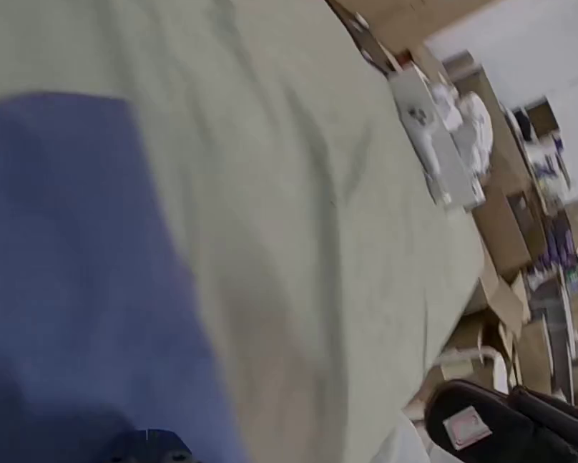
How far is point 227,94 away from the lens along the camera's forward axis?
255mm

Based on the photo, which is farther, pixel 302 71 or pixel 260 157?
pixel 302 71

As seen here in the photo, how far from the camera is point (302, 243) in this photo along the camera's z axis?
262mm

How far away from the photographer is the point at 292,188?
0.277 m

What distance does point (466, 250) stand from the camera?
785 millimetres

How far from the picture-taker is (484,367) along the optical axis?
44.21 inches

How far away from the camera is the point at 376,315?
327mm

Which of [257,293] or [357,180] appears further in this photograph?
[357,180]

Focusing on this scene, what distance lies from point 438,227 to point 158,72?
20.73 inches

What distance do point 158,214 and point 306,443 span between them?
0.147m

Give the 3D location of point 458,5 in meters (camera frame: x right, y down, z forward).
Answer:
(0.460, -0.543, 0.890)

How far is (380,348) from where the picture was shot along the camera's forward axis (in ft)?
1.042

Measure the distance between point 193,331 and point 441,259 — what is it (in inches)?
19.25

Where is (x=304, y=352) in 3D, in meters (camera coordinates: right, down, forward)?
(0.011, 0.067, 0.227)

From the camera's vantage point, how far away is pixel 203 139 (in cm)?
21.7

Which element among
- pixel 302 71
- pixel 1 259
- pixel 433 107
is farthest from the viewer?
pixel 433 107

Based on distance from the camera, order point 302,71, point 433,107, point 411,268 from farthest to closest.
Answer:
point 433,107
point 411,268
point 302,71

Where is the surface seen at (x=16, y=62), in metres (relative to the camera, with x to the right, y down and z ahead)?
(-0.109, -0.076, 0.136)

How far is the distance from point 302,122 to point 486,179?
4.158ft

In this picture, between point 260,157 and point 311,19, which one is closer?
point 260,157

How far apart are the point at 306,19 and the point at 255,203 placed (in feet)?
1.183

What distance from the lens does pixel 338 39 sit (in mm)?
578

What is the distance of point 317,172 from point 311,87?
11.6 centimetres
